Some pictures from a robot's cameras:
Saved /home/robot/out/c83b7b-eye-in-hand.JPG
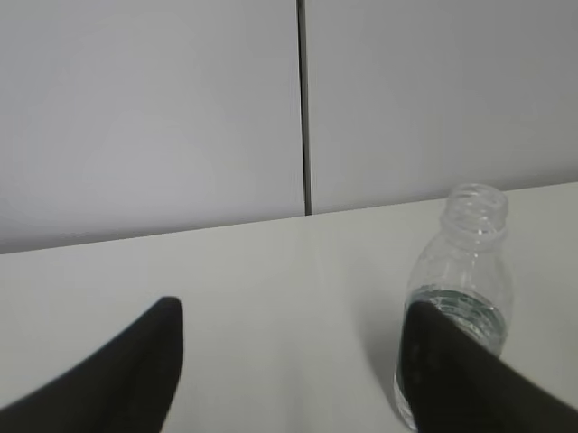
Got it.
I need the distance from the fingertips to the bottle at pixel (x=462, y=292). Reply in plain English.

About 15.8 cm straight-line.

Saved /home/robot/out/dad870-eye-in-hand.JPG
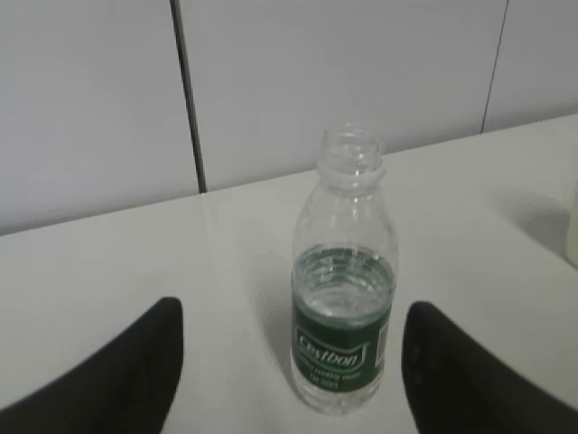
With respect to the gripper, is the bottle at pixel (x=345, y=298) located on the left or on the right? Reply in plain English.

Should be right.

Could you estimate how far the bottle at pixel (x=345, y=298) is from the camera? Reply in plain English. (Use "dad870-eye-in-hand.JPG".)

Its depth is about 22.8 cm.

